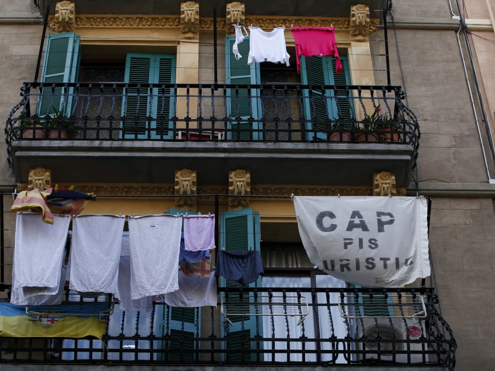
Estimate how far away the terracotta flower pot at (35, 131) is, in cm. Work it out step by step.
Edges: (22, 133), (46, 133)
Real size ≈ 37.9 cm
Size in pixels = 46 − 22 = 24 px
Focal length ≈ 840 px
Distance from the camera = focal length × real size ÷ size in pixels = 840 × 37.9 ÷ 24 = 1326.5 cm
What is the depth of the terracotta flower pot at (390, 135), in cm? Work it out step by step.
Edges: (379, 135), (399, 135)
Real size ≈ 31.5 cm
Size in pixels = 399 − 379 = 20 px
Distance from the camera = focal length × real size ÷ size in pixels = 840 × 31.5 ÷ 20 = 1323.0 cm
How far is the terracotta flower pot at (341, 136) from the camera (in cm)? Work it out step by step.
Edges: (329, 136), (352, 136)
Real size ≈ 35.7 cm
Size in pixels = 352 − 329 = 23 px
Distance from the camera = focal length × real size ÷ size in pixels = 840 × 35.7 ÷ 23 = 1303.8 cm
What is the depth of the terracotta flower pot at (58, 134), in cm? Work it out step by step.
Edges: (48, 133), (68, 133)
Real size ≈ 32.7 cm
Size in pixels = 68 − 48 = 20 px
Distance from the camera = focal length × real size ÷ size in pixels = 840 × 32.7 ÷ 20 = 1373.4 cm
